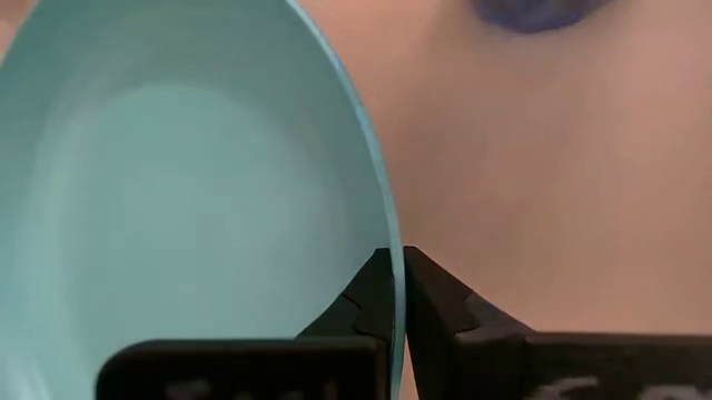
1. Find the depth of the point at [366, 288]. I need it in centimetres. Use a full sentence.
As far as I can tell, the point at [366, 288] is 7.6 centimeters from the camera.
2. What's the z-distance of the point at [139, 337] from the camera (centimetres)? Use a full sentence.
The depth of the point at [139, 337] is 14.8 centimeters.
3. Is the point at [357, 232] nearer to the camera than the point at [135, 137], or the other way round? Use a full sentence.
In the comparison between the point at [135, 137] and the point at [357, 232], the closer to the camera is the point at [357, 232].
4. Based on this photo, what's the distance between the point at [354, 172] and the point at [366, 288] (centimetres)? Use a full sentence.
The point at [354, 172] and the point at [366, 288] are 4.6 centimeters apart.
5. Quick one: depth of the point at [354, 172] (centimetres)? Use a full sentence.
The camera sees the point at [354, 172] at a depth of 11.3 centimeters.
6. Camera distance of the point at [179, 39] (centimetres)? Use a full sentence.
The point at [179, 39] lies at roughly 13.4 centimeters from the camera.
